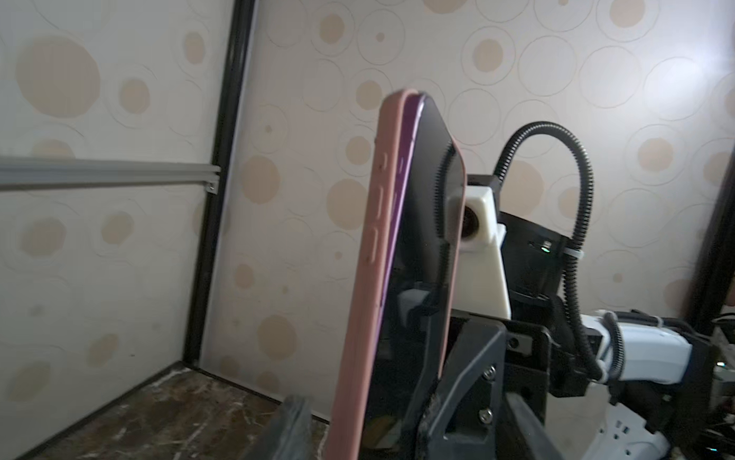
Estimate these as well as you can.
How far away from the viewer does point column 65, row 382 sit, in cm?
Looks like 68.6 centimetres.
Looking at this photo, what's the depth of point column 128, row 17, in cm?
60.6 centimetres from the camera.
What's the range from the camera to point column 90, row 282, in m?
About 0.678 metres.
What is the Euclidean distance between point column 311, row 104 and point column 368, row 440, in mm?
About 768 millimetres.
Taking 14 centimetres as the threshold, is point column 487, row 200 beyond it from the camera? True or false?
true
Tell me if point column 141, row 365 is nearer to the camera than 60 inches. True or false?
true
